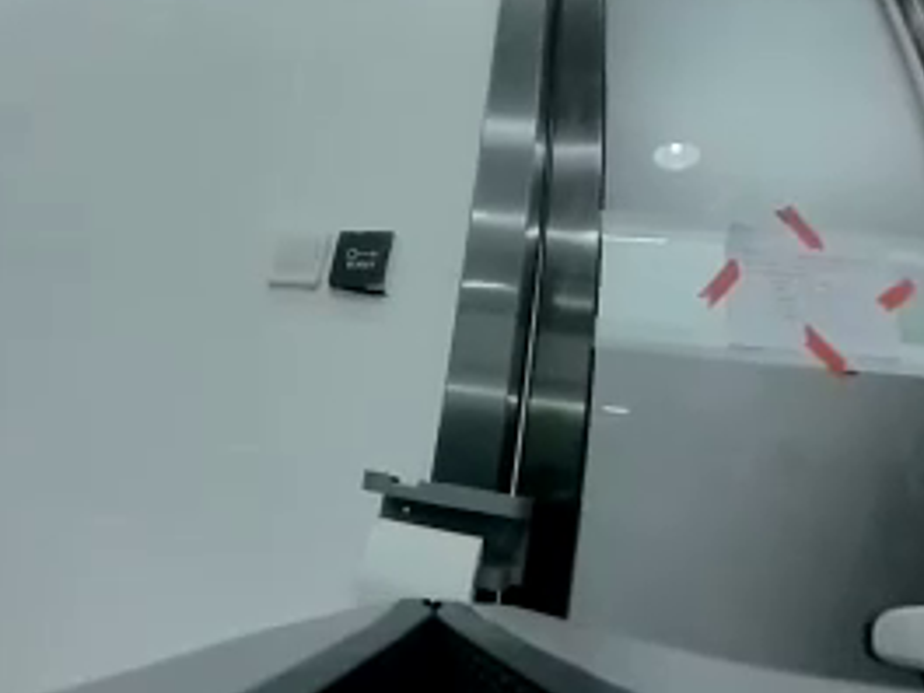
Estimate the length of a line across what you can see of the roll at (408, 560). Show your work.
Real size ≈ 10.1 cm
Edge pixels: (365, 560), (477, 560)
Apparent size = 477 − 365 = 112 px
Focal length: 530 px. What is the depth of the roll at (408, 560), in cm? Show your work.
Depth = focal length × real size / apparent size = 530 × 10.1 / 112 = 47.8 cm
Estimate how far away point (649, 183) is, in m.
0.869
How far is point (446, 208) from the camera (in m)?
0.729
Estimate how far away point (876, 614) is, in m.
0.587
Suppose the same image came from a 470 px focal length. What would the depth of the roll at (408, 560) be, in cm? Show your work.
Depth = focal length × real size / apparent size = 470 × 10.1 / 112 = 42.4 cm
